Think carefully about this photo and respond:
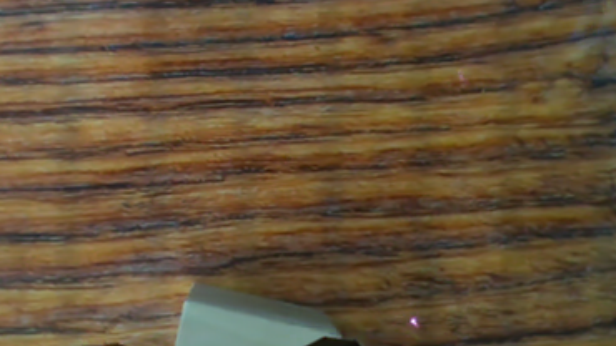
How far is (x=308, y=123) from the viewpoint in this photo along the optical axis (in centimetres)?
34.4

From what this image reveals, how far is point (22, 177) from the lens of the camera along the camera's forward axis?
13.07 inches

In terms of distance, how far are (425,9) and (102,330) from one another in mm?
207

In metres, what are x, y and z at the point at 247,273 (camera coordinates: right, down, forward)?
(-0.028, 0.046, 0.341)

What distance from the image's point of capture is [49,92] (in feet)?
1.093

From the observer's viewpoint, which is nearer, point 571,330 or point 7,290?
point 7,290

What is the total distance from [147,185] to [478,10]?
0.561 ft

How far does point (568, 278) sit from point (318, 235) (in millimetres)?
113

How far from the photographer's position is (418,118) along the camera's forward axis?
0.348 m

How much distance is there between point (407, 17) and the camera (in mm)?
348

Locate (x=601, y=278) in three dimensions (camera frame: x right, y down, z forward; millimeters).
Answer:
(131, 47, 355)

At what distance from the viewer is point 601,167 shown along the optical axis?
35.6cm

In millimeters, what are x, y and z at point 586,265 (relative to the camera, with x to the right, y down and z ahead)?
(124, 41, 355)

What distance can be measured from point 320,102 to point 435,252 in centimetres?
8.5

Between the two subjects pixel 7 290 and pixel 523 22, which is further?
pixel 523 22

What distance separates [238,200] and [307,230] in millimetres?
34

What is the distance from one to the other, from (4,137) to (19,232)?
1.72 inches

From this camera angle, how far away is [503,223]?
0.351 meters

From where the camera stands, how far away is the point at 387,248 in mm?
347

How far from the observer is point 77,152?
334mm
